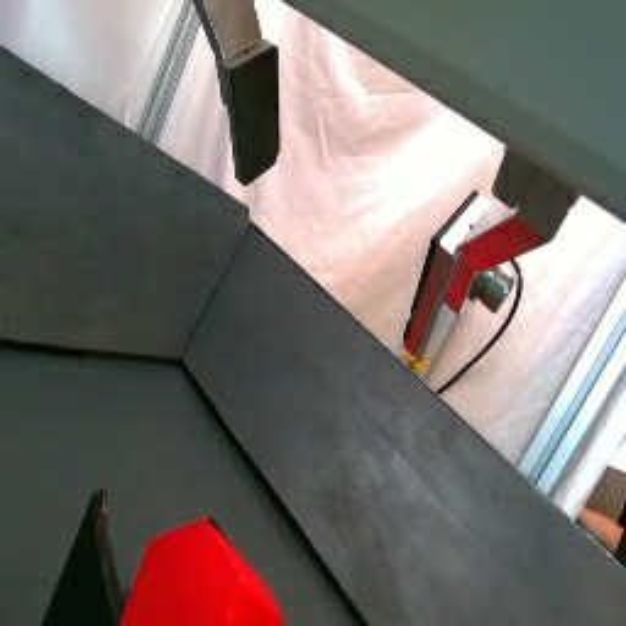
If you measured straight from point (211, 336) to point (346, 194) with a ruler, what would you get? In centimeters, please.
31.7 cm.
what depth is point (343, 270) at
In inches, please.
24.8 in.
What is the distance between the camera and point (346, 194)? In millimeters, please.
673 mm.
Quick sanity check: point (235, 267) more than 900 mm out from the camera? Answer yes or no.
No.
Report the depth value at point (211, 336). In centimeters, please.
49.9 cm.
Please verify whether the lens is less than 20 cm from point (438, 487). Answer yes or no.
No.
